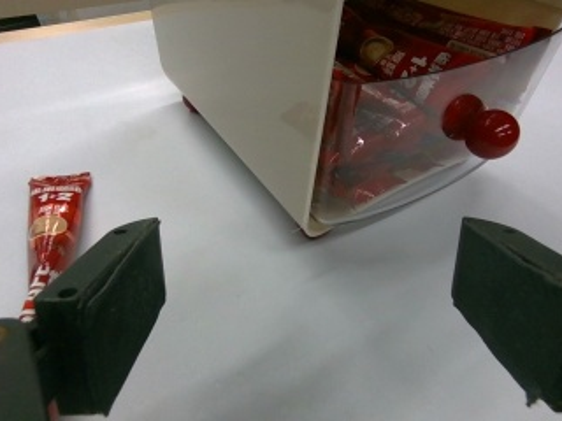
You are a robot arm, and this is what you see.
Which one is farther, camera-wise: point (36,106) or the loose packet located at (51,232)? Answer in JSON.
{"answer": "point (36,106)"}
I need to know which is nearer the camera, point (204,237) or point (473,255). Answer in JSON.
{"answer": "point (473,255)"}
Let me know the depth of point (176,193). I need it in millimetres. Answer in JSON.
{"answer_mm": 188}
